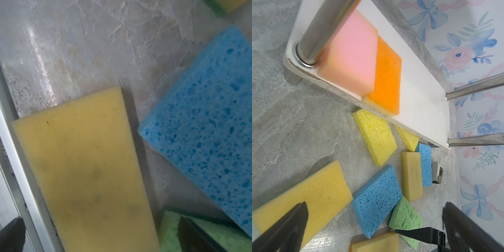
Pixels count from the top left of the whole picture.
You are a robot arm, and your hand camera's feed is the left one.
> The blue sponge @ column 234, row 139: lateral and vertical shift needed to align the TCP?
Right by 8.7 cm, then up by 3.6 cm
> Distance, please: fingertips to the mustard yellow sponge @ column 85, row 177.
3.3 cm
